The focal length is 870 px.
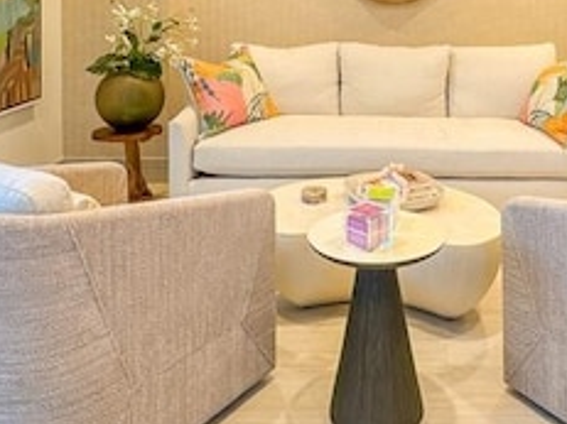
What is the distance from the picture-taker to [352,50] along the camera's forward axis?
5.01m

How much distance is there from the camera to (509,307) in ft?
8.50

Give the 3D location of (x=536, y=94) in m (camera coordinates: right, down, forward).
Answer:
(1.34, -0.62, 4.48)

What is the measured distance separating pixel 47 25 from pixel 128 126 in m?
0.99

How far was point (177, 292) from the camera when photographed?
2309 mm

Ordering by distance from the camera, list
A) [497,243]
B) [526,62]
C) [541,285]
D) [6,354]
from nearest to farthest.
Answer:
[6,354] < [541,285] < [497,243] < [526,62]

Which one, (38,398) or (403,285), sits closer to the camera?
(38,398)

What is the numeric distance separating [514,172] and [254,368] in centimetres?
192

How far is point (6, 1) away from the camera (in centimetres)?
463

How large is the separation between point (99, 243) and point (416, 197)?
147 centimetres

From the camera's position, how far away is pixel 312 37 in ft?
18.4

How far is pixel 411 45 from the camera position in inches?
218

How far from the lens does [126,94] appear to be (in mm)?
4781

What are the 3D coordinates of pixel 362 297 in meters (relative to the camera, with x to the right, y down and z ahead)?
(0.22, 0.23, 2.46)

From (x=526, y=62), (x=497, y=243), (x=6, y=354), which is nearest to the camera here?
(x=6, y=354)

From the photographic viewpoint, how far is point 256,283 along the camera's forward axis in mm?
2632

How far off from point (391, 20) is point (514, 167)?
182 cm

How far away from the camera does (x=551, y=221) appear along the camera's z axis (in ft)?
7.65

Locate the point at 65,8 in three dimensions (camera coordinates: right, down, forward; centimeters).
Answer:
(-137, -129, 550)

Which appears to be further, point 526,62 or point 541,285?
point 526,62

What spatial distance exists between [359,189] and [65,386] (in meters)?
1.29

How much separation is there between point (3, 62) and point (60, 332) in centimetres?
299

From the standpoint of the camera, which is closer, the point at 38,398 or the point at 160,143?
the point at 38,398
